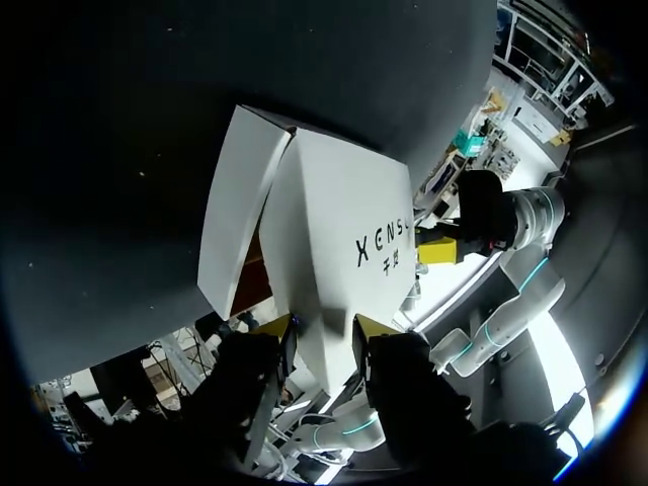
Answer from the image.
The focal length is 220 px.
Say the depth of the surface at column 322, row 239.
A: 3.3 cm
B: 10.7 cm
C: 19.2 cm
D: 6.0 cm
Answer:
B: 10.7 cm
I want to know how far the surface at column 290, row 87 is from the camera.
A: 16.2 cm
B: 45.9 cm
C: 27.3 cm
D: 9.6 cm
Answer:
D: 9.6 cm
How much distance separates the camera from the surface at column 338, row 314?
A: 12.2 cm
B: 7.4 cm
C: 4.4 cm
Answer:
A: 12.2 cm
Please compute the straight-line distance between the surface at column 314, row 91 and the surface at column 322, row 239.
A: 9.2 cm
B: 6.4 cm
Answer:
A: 9.2 cm
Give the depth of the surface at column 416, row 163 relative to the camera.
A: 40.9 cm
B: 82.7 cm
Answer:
A: 40.9 cm
